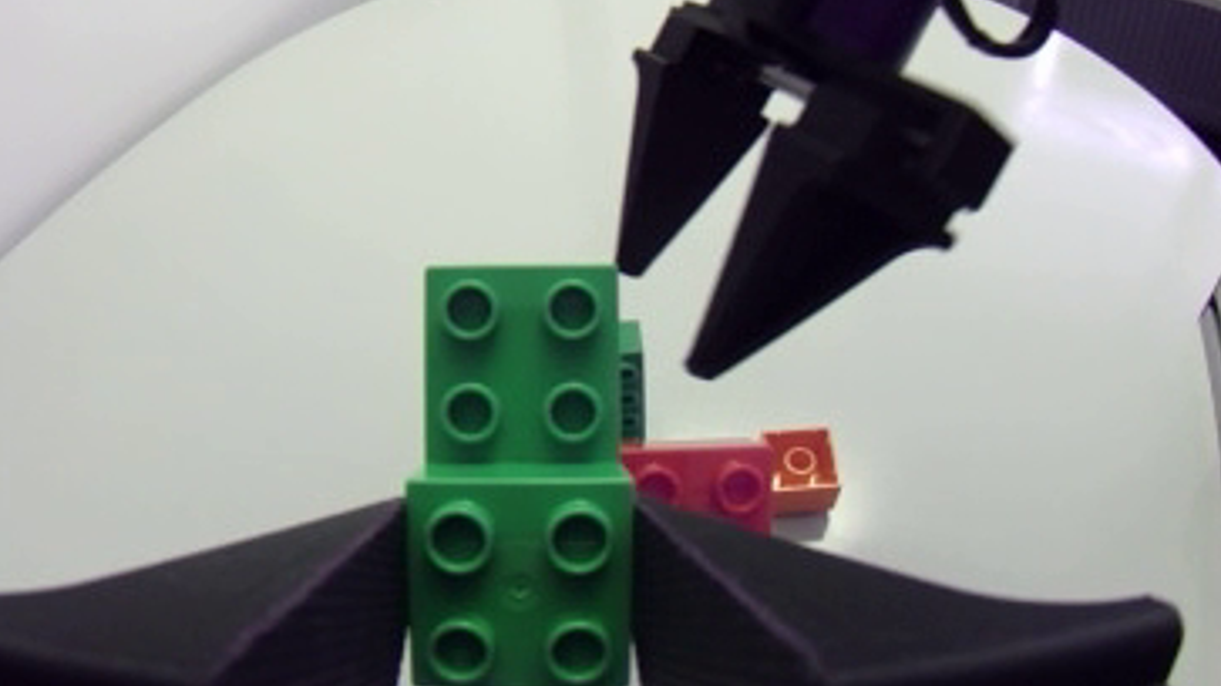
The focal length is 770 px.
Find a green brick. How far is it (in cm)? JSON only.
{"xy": [523, 401], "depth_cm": 12.1}
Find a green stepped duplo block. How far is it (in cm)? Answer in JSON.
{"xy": [516, 532], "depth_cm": 10.3}
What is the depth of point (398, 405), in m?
0.383
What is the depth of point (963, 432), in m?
0.316
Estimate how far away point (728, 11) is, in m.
0.205
